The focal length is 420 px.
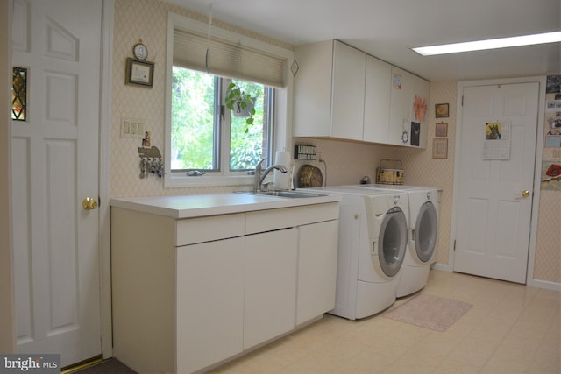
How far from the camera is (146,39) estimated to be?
253 centimetres

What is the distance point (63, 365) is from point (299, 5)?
2.47 m

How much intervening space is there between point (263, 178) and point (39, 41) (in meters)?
1.68

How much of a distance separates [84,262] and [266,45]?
2.05 meters

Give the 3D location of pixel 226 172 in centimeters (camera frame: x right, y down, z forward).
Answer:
(-40, -10, 314)

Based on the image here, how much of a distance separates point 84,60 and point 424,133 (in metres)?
3.73

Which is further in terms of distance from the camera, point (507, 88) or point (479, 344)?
point (507, 88)

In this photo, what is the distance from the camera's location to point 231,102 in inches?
118

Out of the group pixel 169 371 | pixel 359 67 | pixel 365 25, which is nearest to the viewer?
pixel 169 371

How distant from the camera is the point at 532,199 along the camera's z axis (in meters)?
4.23

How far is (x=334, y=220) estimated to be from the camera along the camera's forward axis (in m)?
3.08

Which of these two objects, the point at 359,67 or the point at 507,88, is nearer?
the point at 359,67

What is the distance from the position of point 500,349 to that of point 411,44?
7.58 feet

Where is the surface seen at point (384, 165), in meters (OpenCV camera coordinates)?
(1.24, -0.25, 5.03)

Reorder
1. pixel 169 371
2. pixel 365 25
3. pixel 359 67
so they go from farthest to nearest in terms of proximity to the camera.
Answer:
pixel 359 67
pixel 365 25
pixel 169 371

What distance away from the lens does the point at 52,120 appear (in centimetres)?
215

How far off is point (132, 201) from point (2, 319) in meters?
1.28

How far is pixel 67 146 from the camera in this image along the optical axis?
2.22m

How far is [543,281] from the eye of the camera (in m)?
4.20

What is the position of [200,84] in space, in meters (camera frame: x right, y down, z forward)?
(-0.56, -0.72, 2.96)

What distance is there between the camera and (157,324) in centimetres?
214

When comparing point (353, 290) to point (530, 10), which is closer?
point (530, 10)

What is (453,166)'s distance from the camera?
4.69 m
